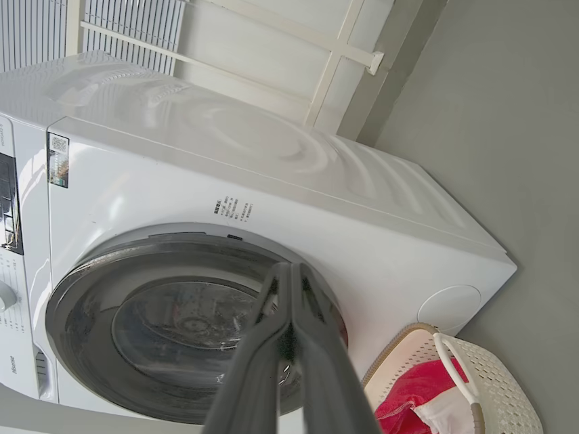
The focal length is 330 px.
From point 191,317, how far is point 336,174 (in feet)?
1.223

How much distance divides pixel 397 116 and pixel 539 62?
1.751ft

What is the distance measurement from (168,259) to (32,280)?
0.248 meters

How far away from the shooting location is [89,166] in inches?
16.11

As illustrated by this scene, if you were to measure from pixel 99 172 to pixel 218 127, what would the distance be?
0.779 feet

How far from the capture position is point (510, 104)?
70.8 cm

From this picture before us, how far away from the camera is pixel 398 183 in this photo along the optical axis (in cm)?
71.3

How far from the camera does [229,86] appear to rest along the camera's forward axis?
4.573 ft

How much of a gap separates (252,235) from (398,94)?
3.165ft

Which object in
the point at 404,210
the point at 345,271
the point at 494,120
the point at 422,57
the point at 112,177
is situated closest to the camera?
the point at 112,177

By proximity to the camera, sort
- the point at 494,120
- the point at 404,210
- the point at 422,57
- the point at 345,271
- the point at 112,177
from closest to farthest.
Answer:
the point at 112,177 < the point at 345,271 < the point at 404,210 < the point at 494,120 < the point at 422,57

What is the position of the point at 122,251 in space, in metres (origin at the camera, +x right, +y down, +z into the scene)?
(-0.217, 0.045, 0.418)

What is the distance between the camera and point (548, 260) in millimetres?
526

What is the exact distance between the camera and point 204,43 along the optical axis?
52.40 inches

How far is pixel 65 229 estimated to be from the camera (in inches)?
17.69

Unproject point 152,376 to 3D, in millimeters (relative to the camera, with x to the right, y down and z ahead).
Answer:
(-275, 317, 624)

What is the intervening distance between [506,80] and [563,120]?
20.5 cm

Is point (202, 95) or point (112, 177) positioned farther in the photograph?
point (202, 95)

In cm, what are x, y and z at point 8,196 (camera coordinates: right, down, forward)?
(-37.1, -2.8, 42.2)

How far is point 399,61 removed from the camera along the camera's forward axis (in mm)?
1151

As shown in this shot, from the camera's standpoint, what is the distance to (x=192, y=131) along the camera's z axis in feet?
1.744

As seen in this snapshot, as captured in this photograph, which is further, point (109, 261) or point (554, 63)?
point (554, 63)

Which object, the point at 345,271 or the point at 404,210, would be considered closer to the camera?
the point at 345,271
